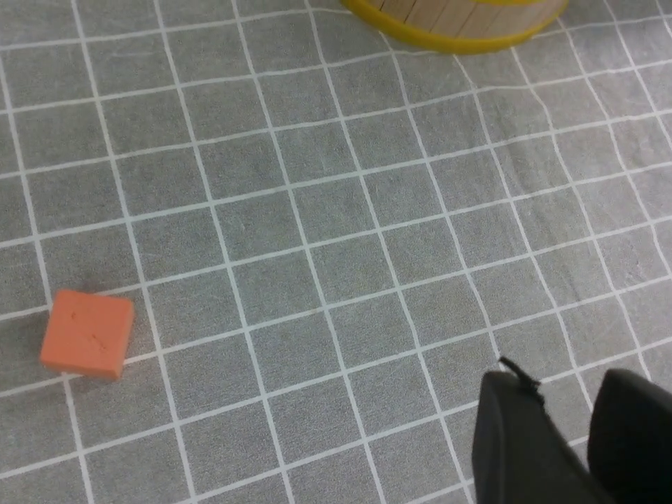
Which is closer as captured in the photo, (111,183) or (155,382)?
(155,382)

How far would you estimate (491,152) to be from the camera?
1.467ft

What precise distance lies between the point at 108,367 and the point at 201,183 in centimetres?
12.9

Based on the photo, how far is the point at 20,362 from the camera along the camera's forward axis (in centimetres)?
32.4

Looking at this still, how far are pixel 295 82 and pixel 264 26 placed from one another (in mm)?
46

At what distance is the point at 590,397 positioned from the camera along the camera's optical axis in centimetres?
40.4

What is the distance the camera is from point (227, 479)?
0.33 meters

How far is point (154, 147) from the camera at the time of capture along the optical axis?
1.250 ft

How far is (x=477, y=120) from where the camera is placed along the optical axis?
1.484ft

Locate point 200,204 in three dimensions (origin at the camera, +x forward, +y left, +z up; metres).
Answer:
(0.377, 0.081, 0.029)

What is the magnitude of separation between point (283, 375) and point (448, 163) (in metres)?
0.18

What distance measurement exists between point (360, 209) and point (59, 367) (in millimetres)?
199

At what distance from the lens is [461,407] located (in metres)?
0.38

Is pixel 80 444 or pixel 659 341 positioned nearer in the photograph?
pixel 80 444

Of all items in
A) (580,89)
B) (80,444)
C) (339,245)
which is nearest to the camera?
(80,444)

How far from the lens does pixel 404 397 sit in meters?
0.37

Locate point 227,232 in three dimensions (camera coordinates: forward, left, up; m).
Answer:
(0.376, 0.065, 0.012)

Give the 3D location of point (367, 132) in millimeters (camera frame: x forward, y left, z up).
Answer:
(425, -21, 80)

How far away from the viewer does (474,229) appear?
0.42 m

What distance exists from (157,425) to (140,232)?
10.9cm

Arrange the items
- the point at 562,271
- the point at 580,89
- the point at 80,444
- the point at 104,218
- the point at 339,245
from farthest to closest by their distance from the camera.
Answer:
the point at 580,89 → the point at 562,271 → the point at 339,245 → the point at 104,218 → the point at 80,444

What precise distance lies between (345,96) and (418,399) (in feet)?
0.67

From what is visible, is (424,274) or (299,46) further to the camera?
(299,46)
